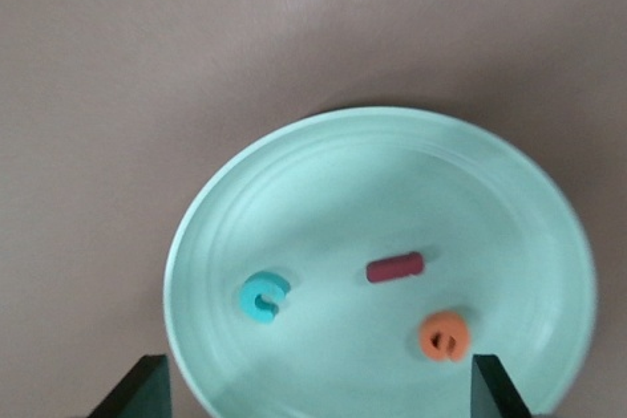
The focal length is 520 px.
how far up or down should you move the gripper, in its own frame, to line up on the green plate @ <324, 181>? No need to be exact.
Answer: 5cm up
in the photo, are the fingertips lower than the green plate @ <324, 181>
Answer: yes
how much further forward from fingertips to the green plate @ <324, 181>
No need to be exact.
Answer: 8cm
